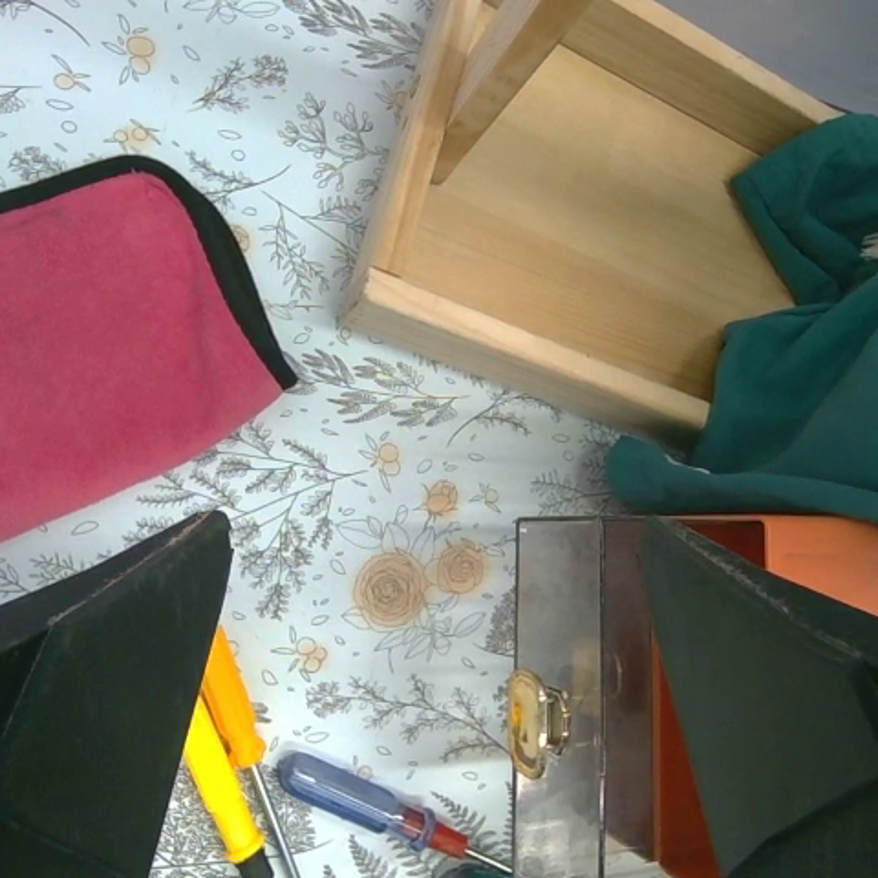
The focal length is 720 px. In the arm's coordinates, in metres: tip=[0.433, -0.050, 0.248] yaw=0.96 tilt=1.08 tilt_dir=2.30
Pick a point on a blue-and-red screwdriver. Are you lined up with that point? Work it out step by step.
Blue-and-red screwdriver: at (317, 781)
Where the gripper would land if lowered straight down: (264, 547)
Error right in the picture ~ 0.027 m
Error up in the picture ~ -0.110 m
Picture right, in the arm's axes = (cos(yaw), sin(yaw)) = (cos(0.96), sin(0.96)) = (0.574, 0.819)
Picture up, in the arm's axes = (-sin(yaw), cos(yaw)) = (-0.819, 0.574)
Move = error right * picture right + error up * picture up = 0.027 * (0.574, 0.819) + (-0.110) * (-0.819, 0.574) = (0.106, -0.041) m
Goal = tip + move = (0.433, -0.050) + (0.106, -0.041) = (0.539, -0.091) m
Distance to move = sqrt(0.106**2 + (-0.041)**2) = 0.114 m
Lined up (within 0.02 m)? 0.114 >= 0.02, so no
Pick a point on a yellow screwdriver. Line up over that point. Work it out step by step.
Yellow screwdriver: at (224, 690)
Where the gripper would land if lowered straight down: (264, 547)
Error right in the picture ~ -0.018 m
Error up in the picture ~ -0.065 m
Picture right, in the arm's axes = (cos(yaw), sin(yaw)) = (cos(0.96), sin(0.96)) = (0.574, 0.819)
Picture up, in the arm's axes = (-sin(yaw), cos(yaw)) = (-0.819, 0.574)
Move = error right * picture right + error up * picture up = -0.018 * (0.574, 0.819) + (-0.065) * (-0.819, 0.574) = (0.043, -0.052) m
Goal = tip + move = (0.433, -0.050) + (0.043, -0.052) = (0.476, -0.102) m
Distance to move = sqrt(0.043**2 + (-0.052)**2) = 0.067 m
Lined up to begin with (within 0.02 m)? 0.067 >= 0.02, so no
